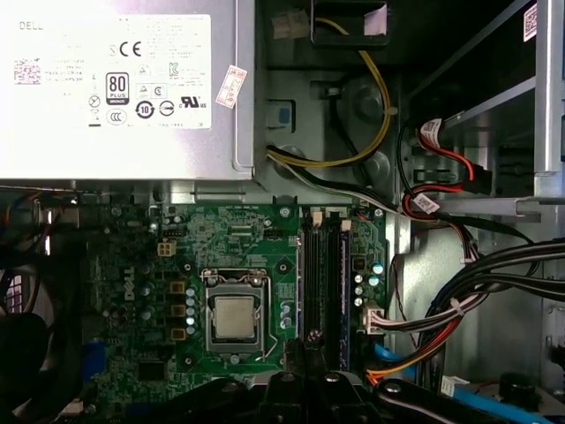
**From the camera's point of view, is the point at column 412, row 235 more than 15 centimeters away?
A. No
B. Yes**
B

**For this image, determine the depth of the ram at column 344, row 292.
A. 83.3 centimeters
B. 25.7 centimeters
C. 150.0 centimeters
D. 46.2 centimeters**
B

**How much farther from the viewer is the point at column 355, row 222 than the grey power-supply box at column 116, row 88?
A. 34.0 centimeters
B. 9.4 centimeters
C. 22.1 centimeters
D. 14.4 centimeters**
D

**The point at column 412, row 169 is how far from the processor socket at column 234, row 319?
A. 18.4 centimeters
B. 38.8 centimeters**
A

